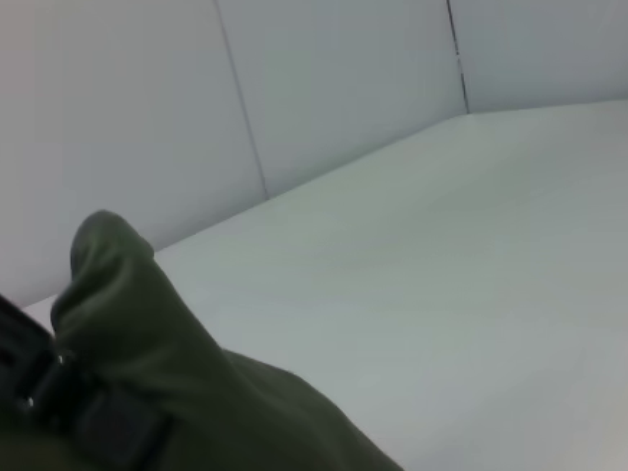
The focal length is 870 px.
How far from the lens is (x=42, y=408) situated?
0.283 meters

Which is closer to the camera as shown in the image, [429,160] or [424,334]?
[424,334]

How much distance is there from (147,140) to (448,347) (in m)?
0.542

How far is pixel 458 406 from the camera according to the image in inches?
17.87

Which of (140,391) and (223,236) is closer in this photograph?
(140,391)

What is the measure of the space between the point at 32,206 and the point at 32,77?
0.130 metres

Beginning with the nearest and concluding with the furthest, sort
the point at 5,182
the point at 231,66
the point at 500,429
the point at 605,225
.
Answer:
the point at 500,429 < the point at 605,225 < the point at 5,182 < the point at 231,66

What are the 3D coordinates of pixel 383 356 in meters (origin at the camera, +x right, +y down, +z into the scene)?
(0.043, 0.074, 0.538)

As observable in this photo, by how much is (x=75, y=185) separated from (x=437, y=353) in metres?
0.525

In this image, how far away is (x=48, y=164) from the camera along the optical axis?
897mm

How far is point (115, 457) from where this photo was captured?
0.282 metres

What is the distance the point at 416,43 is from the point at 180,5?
0.377m

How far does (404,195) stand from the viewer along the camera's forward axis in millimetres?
920

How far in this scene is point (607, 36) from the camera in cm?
107.3

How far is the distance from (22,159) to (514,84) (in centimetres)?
66.7

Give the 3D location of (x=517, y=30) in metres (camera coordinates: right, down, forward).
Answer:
(0.273, -0.275, 1.167)

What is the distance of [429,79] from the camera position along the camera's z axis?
1.239 metres

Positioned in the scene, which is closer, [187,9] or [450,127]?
[187,9]

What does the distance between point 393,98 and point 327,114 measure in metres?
0.121

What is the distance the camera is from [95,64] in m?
0.922

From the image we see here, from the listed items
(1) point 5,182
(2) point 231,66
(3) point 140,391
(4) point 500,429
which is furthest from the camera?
(2) point 231,66

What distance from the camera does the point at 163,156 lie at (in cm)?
98.1

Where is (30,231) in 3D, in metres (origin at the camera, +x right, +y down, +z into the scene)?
(-0.287, -0.005, 0.891)
